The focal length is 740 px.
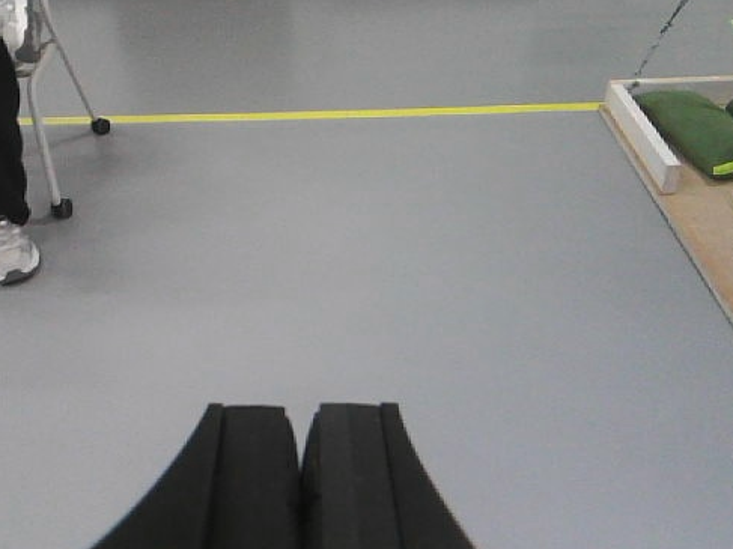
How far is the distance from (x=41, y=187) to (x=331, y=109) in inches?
36.85

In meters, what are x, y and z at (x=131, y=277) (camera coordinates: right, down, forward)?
(-0.543, 0.007, 1.686)

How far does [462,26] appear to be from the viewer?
3031mm

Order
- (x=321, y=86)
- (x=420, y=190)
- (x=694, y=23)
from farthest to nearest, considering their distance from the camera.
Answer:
(x=694, y=23) > (x=321, y=86) > (x=420, y=190)

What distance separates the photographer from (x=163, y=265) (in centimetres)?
172.3

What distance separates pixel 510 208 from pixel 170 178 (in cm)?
93.1

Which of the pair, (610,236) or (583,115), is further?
(583,115)

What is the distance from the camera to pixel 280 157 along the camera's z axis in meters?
2.15

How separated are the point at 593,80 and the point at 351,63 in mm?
839

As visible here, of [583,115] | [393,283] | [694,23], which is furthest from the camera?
[694,23]

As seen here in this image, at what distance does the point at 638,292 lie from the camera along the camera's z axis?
1.62m

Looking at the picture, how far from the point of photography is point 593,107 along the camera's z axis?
2.37 metres

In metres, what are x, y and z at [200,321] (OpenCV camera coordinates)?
(-0.350, 0.099, 1.553)

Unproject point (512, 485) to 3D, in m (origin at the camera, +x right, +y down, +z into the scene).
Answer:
(0.230, 0.334, 1.215)

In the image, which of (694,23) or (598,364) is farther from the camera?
(694,23)

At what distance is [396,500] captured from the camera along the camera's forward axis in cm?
11.7

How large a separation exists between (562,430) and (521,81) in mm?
1548

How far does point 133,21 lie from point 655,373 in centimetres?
273.9

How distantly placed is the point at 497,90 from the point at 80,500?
1.85m

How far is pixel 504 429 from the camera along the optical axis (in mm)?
1309

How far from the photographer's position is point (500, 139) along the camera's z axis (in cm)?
220.0

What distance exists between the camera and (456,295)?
161.3cm

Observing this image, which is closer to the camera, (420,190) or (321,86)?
(420,190)
